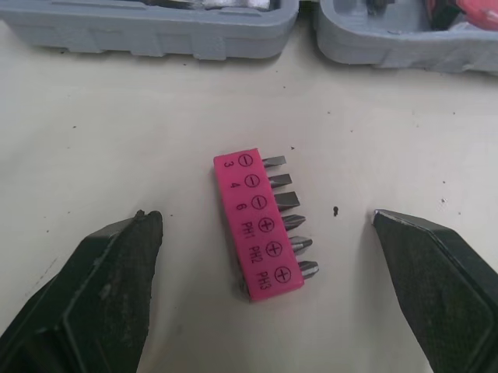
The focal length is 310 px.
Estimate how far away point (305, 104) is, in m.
0.121
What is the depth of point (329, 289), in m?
0.094
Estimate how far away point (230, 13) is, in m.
0.107
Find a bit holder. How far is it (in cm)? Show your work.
Position in the image: (253, 228)
Edges: (236, 152), (279, 295)
Size in the image = √((279 - 236)² + (295 - 152)²) = 149 px
Real size ≈ 4.6 cm
Depth = focal length × real size / size in the image = 310 × 4.6 / 149 = 9.6 cm
